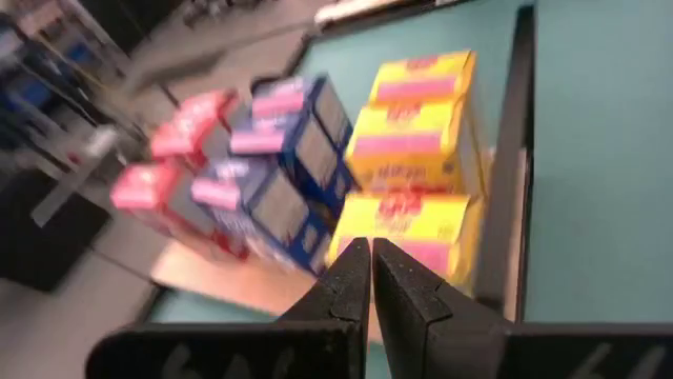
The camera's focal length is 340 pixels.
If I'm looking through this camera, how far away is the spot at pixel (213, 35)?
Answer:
about 405.2 cm
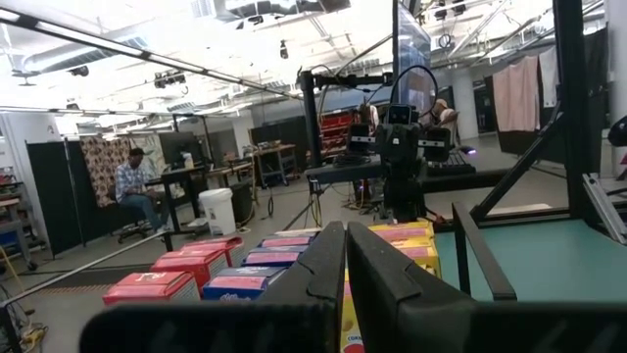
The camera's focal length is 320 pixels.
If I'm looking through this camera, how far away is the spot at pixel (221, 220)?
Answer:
about 416.9 cm
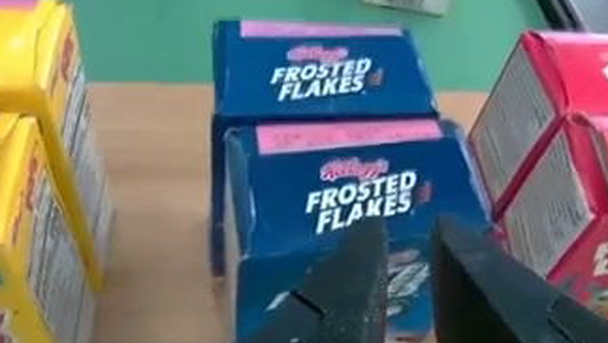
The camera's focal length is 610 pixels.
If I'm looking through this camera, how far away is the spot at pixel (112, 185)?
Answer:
about 30.5 cm
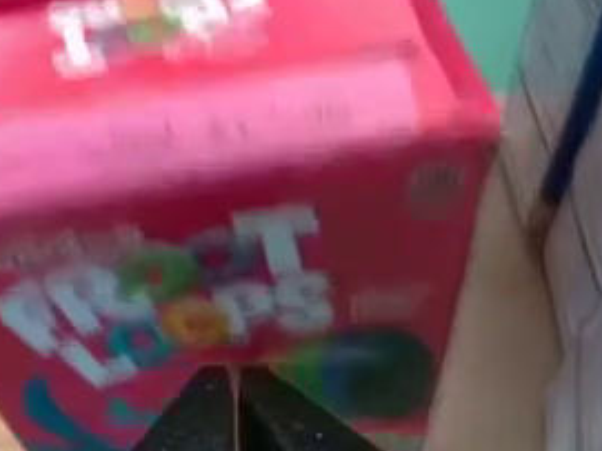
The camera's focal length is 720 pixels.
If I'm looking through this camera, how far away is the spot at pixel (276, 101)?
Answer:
about 8.3 cm
